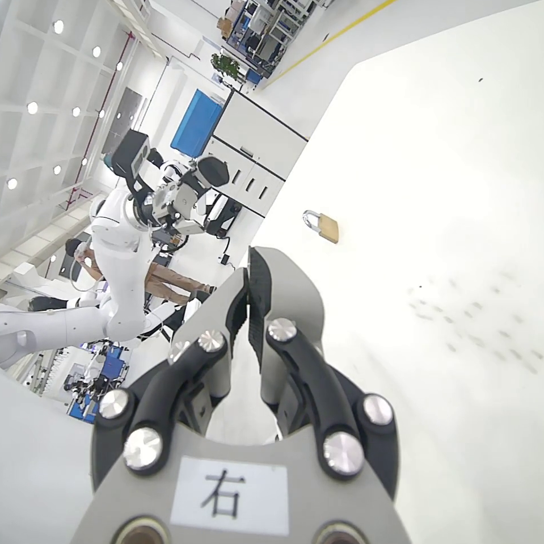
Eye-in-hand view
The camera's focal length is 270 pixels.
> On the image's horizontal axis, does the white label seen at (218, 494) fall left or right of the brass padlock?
Left.
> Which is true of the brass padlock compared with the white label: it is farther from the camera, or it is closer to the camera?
Farther.
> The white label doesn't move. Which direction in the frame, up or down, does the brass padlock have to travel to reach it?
Down.
